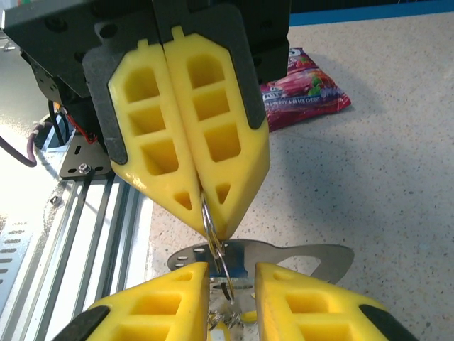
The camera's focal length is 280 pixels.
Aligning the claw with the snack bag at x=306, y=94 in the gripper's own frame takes ten centimetres to the right and zero centimetres up.
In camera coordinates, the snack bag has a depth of thirty-eight centimetres.
